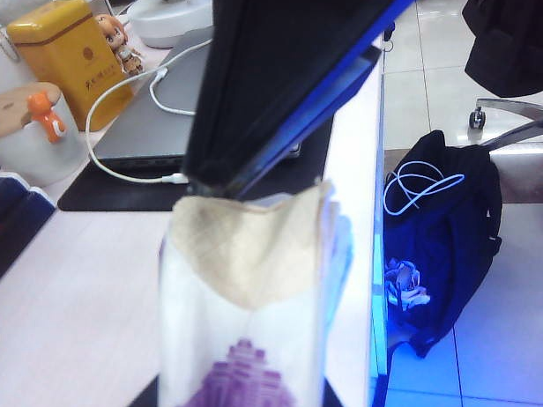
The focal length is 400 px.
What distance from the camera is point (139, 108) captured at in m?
0.485

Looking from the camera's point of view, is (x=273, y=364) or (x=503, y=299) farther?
(x=503, y=299)

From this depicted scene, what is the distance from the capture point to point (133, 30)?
789 millimetres

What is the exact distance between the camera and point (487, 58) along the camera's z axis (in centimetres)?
101.3

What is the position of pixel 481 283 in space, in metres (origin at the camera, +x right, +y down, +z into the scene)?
(0.543, 0.206, 1.023)

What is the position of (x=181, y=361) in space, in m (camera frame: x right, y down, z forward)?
(-0.019, 0.034, 0.086)

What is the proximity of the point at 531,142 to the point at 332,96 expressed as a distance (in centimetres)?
153.7

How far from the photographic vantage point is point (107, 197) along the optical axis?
40.7cm

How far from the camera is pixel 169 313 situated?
0.303 feet

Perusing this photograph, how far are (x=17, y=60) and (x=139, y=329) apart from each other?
381 mm

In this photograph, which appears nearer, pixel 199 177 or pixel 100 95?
pixel 199 177

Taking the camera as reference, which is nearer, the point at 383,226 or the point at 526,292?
the point at 383,226

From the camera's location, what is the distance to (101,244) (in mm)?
363

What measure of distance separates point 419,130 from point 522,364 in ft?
3.153

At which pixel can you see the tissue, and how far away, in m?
(252, 247), 0.099 m

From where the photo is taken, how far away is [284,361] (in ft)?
0.270

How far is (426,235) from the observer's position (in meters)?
0.773

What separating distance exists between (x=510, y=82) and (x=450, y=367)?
0.698 m
